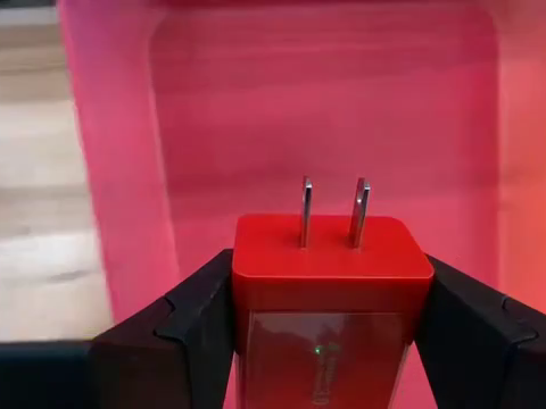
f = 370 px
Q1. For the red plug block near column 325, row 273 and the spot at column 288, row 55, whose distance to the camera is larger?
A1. the spot at column 288, row 55

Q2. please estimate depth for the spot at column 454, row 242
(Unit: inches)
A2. 7.4 in

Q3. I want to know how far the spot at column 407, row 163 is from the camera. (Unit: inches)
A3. 7.1 in

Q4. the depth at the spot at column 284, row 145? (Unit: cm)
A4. 17.3 cm

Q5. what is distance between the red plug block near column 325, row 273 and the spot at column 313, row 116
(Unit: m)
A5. 0.111 m

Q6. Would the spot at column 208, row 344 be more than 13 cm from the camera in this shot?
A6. no

